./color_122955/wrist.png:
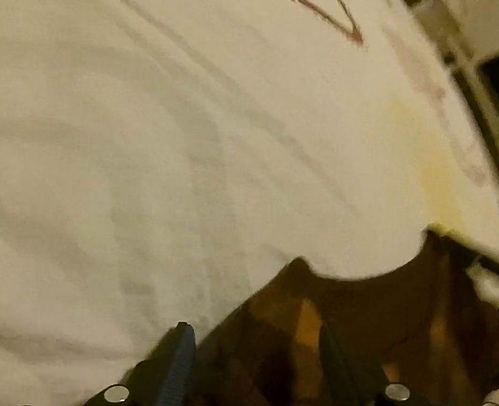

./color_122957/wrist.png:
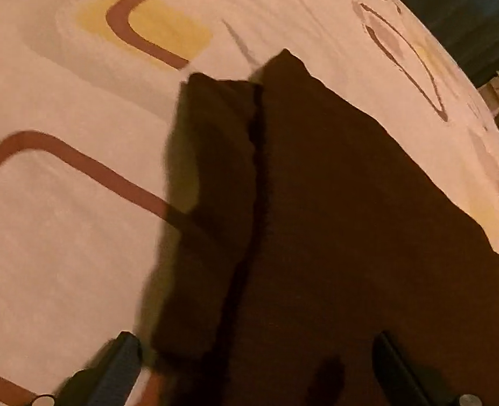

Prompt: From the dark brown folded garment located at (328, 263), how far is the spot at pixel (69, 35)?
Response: 19 cm.

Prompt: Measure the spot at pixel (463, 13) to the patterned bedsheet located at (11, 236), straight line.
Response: 308 cm.

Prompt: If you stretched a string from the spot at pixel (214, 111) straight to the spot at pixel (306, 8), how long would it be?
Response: 28 cm.

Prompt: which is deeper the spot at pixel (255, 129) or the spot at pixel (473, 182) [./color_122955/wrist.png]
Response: The spot at pixel (473, 182).

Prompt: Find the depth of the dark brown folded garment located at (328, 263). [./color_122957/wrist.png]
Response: 16 cm.

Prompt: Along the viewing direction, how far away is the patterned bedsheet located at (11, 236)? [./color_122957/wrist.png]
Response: 9 cm.

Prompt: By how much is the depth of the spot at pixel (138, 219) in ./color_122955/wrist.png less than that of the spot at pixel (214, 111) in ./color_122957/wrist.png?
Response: 5 cm.

